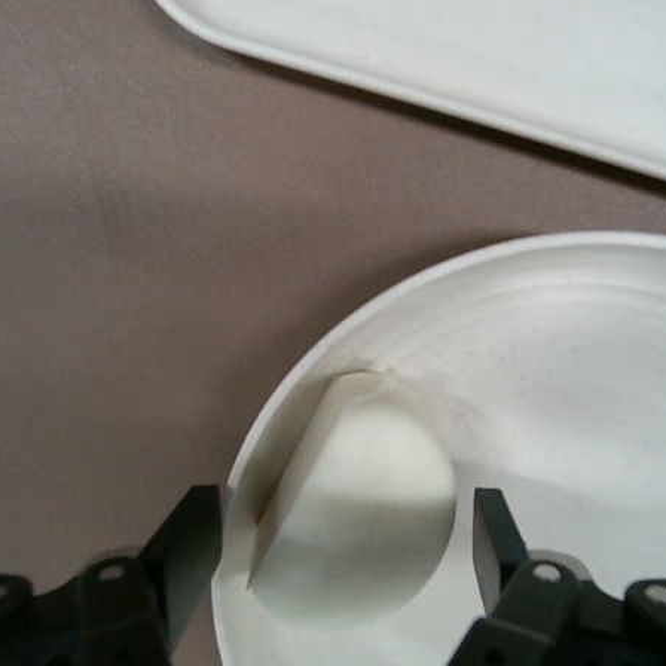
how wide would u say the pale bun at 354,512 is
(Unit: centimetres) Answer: 4.6 cm
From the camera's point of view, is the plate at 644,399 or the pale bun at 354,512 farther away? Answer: the plate
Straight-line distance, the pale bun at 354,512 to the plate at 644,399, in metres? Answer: 0.085 m
